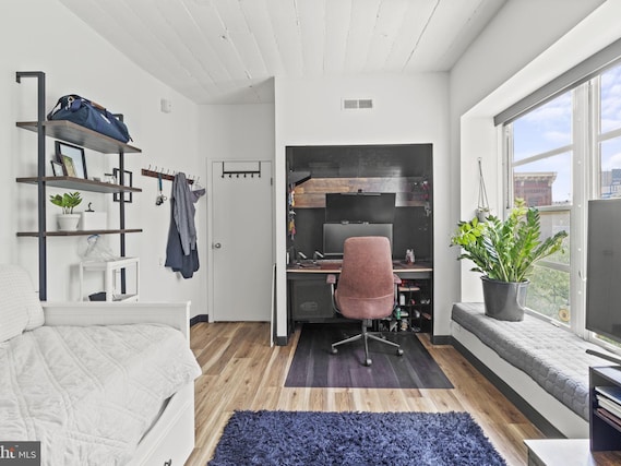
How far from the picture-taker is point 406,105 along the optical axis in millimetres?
3381

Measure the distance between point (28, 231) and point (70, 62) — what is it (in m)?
1.28

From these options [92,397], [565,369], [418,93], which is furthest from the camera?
[418,93]

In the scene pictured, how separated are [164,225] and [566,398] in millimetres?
3648

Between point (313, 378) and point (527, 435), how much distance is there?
4.71 ft

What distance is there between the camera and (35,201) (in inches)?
82.9

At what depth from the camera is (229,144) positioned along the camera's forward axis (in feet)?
13.8

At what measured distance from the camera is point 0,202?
6.18 feet

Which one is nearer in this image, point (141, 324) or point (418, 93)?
point (141, 324)

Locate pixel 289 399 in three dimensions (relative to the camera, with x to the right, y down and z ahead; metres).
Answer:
(-0.14, 1.16, 2.29)

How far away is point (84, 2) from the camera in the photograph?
2.28m

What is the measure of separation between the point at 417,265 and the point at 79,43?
3.57m

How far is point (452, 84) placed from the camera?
3264 mm

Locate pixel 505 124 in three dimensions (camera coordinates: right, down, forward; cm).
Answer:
(183, -101, 307)

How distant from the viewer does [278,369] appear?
282 centimetres

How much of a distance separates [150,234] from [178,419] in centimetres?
225

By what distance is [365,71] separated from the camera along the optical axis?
3.31 meters

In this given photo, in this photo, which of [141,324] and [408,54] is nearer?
[141,324]

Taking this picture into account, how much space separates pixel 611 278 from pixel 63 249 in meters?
3.07

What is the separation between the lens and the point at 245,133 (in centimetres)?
420

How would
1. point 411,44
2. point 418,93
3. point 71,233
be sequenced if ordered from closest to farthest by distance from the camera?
point 71,233 < point 411,44 < point 418,93

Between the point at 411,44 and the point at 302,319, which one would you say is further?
the point at 302,319

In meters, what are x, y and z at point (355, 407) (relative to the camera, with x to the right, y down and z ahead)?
(0.30, 1.16, 2.18)
